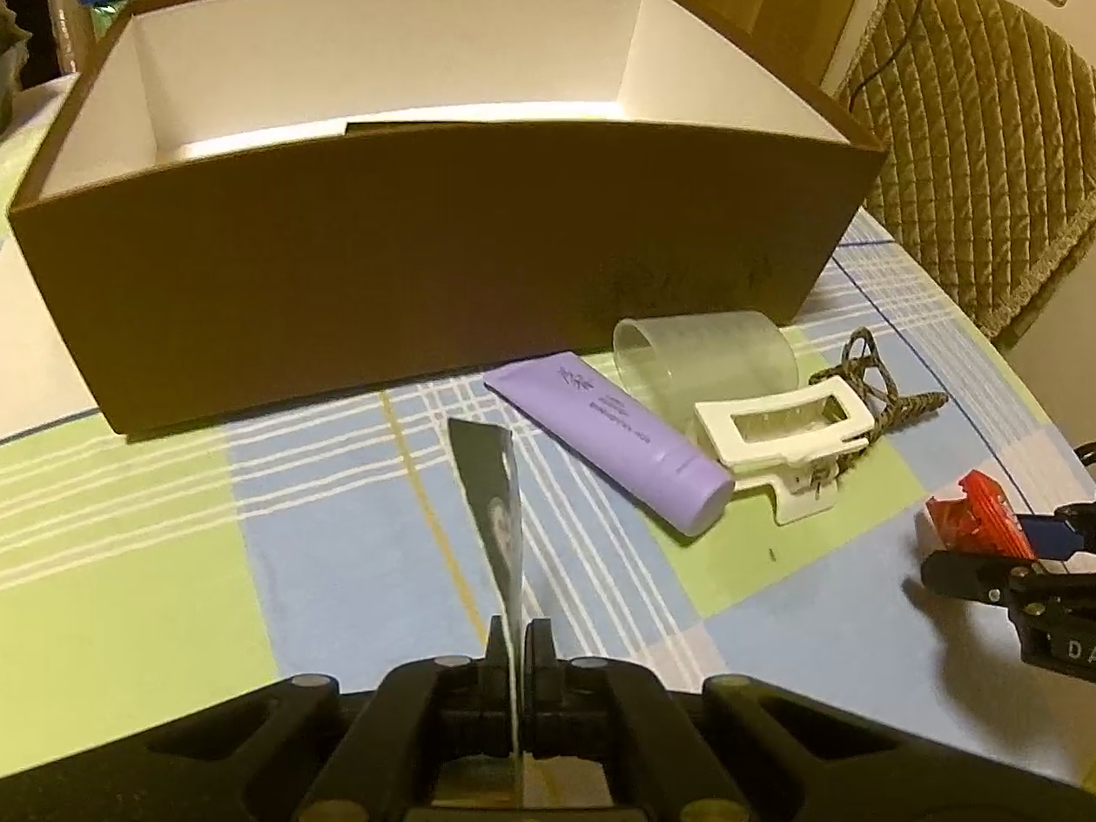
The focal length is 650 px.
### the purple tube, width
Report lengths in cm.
3.3 centimetres

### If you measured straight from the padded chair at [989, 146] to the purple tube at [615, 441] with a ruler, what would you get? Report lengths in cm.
75.6 centimetres

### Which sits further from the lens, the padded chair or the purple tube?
the padded chair

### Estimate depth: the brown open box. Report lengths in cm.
21.8 centimetres

